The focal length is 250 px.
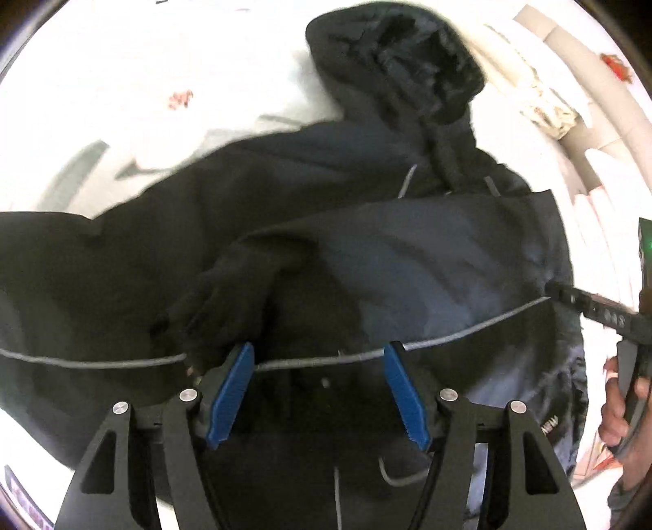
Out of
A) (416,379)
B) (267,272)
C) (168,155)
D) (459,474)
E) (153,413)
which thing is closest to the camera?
(459,474)

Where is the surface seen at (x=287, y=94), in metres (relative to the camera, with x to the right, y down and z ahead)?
(-0.042, -0.227, 0.251)

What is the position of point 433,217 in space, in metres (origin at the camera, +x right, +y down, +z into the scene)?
(0.090, -0.048, 0.187)

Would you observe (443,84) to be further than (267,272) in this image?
Yes

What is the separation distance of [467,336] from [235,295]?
0.179 meters

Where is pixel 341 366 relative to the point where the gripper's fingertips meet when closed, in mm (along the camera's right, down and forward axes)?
(13, 23, 28)

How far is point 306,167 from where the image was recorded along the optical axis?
198 mm

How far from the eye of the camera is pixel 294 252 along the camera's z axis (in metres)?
0.162

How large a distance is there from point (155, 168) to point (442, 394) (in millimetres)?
270

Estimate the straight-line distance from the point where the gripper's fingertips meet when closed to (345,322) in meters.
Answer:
0.036

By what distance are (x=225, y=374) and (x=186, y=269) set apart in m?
0.107

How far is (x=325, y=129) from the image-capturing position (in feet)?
0.667

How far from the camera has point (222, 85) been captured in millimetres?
235

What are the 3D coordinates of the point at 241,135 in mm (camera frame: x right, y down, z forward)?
(-81, -143, 216)

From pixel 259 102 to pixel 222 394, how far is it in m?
0.293

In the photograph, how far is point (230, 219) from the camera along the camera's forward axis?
0.179m

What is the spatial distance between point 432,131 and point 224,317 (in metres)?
0.270

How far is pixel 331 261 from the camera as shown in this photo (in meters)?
0.170

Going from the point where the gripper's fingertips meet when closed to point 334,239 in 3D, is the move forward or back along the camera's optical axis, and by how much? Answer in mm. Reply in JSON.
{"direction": "forward", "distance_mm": 39}

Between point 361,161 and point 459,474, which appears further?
point 361,161

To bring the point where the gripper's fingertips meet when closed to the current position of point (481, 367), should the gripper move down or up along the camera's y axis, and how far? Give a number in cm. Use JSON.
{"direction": "down", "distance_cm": 4.1}

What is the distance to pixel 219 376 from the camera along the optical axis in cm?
8.7

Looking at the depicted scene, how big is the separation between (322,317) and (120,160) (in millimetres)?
255

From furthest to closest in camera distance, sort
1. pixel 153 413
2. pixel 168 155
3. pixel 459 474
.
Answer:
pixel 168 155 > pixel 153 413 > pixel 459 474

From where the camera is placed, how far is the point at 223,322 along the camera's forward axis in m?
0.138

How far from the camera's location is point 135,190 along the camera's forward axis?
0.574ft
